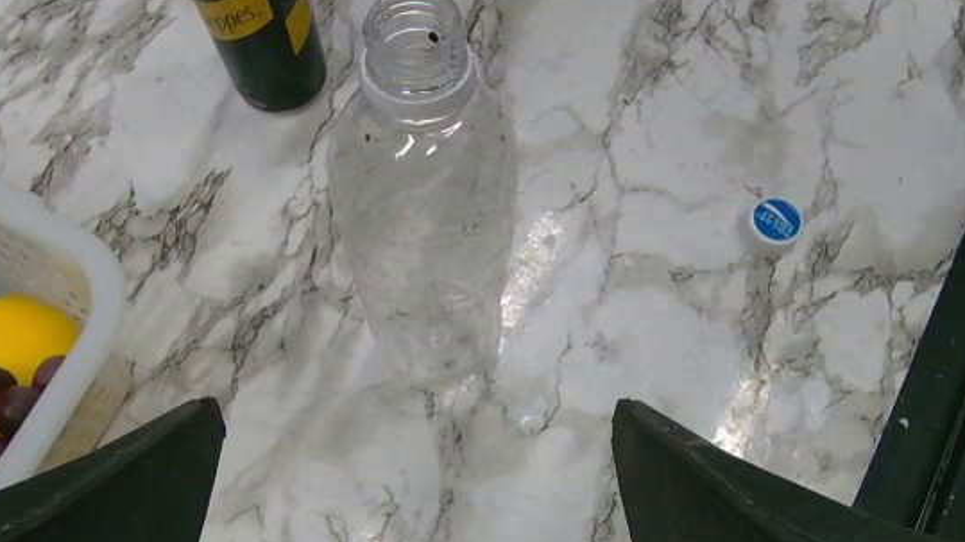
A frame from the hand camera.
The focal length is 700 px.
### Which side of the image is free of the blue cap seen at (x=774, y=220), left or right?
Left

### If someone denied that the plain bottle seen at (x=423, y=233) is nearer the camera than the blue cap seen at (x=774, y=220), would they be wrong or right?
Wrong

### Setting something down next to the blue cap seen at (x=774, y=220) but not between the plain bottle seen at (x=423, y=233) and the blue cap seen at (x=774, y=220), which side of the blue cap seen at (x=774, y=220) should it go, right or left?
Right

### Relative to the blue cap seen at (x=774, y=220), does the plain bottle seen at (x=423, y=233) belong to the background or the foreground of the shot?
The foreground

